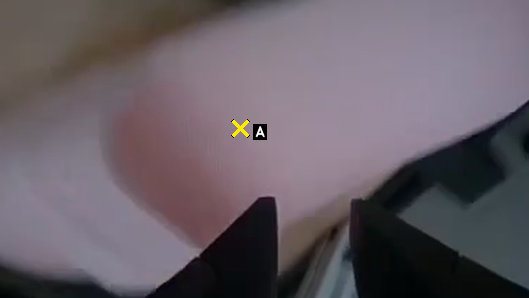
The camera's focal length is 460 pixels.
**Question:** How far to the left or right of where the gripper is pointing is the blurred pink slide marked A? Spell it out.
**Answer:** twenty-three millimetres left

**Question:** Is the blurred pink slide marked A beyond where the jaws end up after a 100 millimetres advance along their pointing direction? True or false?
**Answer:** false

